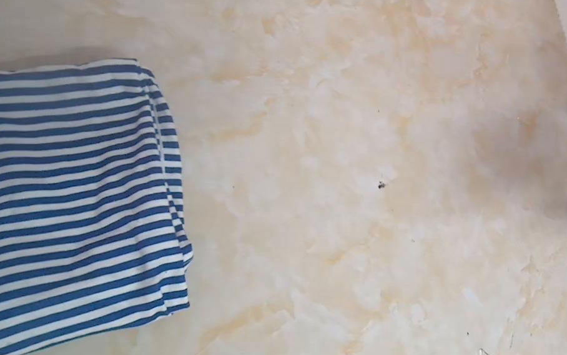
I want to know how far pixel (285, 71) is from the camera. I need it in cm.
~42.1 centimeters.
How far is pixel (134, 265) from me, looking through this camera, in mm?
~310 millimeters.
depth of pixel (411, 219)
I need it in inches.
~15.8 inches.
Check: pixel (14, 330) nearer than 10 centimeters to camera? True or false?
False.
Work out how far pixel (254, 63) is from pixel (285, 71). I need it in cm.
~3.0 centimeters.
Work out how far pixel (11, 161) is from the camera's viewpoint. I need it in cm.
~32.3 centimeters.
